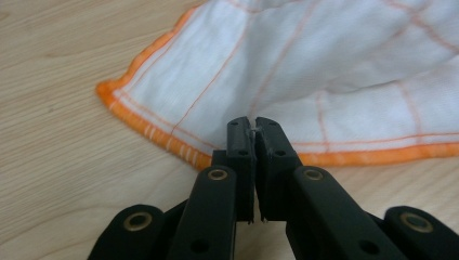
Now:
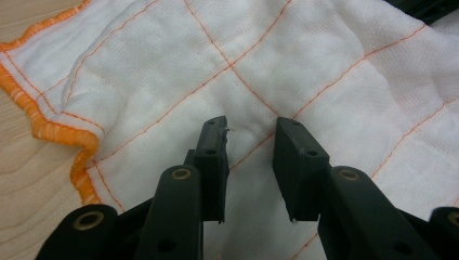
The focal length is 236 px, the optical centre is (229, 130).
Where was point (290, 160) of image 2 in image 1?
on the gripper
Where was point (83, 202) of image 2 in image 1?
hidden
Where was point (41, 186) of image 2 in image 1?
hidden
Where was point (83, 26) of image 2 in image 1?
[186, 49]
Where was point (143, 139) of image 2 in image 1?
hidden
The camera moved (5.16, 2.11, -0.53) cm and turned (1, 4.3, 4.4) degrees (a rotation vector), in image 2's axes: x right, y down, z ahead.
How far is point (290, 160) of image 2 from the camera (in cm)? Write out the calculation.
Same point in image 1: it moves with the camera, so can't triangulate
Depth ≈ 7.8 cm
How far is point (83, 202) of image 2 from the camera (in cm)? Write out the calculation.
Same point in image 1: hidden, so can't triangulate
Depth ≈ 9.9 cm
